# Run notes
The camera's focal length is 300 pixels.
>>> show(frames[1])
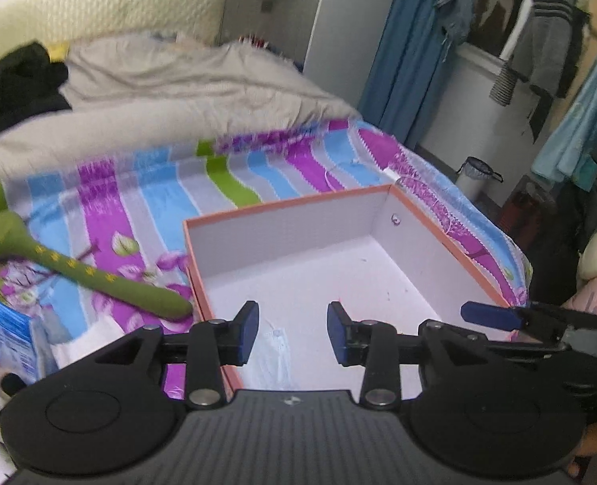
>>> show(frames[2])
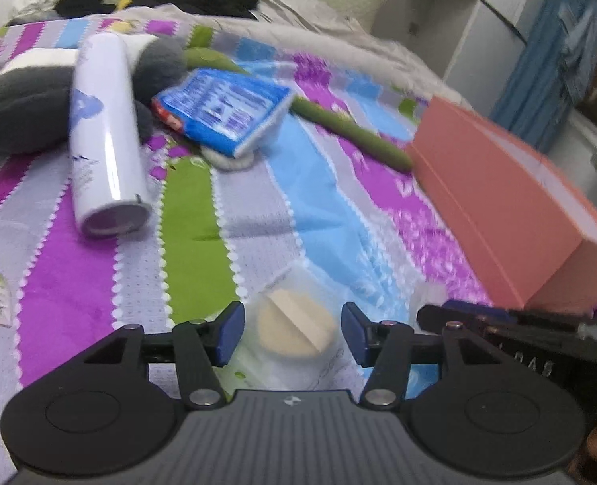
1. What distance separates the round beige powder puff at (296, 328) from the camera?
18.1 cm or so.
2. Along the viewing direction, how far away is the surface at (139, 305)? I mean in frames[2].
It's 15.8 cm away.
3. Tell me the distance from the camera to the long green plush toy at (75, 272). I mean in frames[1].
The camera is 34.2 cm from the long green plush toy at (75, 272).
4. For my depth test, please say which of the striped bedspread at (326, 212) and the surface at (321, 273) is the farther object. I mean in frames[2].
The striped bedspread at (326, 212) is farther.
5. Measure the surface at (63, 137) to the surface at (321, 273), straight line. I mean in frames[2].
Straight line: 29.9 cm.
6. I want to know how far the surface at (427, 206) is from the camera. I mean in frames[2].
It's about 33.9 cm away.
